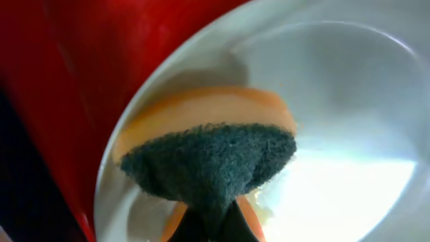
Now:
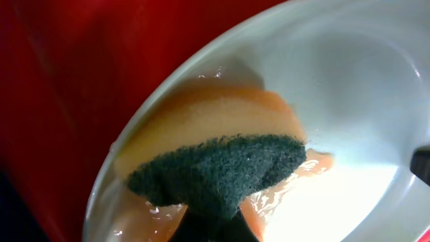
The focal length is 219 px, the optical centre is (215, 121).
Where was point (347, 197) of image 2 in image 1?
[356, 193]
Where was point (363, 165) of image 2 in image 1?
[370, 159]
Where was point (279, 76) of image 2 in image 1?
[270, 70]
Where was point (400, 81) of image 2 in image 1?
[400, 72]
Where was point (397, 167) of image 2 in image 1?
[411, 162]
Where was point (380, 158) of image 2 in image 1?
[389, 152]
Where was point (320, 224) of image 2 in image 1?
[329, 220]
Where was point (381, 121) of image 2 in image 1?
[385, 113]
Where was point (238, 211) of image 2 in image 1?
on the gripper
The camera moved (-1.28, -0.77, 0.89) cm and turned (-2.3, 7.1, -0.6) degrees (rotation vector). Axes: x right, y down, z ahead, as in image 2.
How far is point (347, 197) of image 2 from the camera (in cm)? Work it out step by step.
Same point in image 1: (356, 193)
Lens distortion: small
Without the rotation = (356, 193) rotated by (2.3, -7.1, 0.6) degrees = (318, 180)
Parallax in x = 318 - 347 = -29 px
Pixels from centre = 318 - 215 = 103 px
Depth = (focal length · move right - pixels from centre · move ahead) / parallax = (219 · (-1.28) - 103 · 0.89) / (-29) = (-280.32 - 91.67) / (-29) = -371.99 / (-29) = 12.8 cm
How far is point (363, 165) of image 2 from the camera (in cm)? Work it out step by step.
Same point in image 1: (370, 159)
Lens distortion: small
Without the rotation = (370, 159) rotated by (2.3, -7.1, 0.6) degrees = (331, 149)
Parallax in x = 331 - 363 = -32 px
Pixels from centre = 331 - 215 = 116 px
Depth = (focal length · move right - pixels from centre · move ahead) / parallax = (219 · (-1.28) - 116 · 0.89) / (-32) = (-280.32 - 103.24) / (-32) = -383.56 / (-32) = 12.0 cm
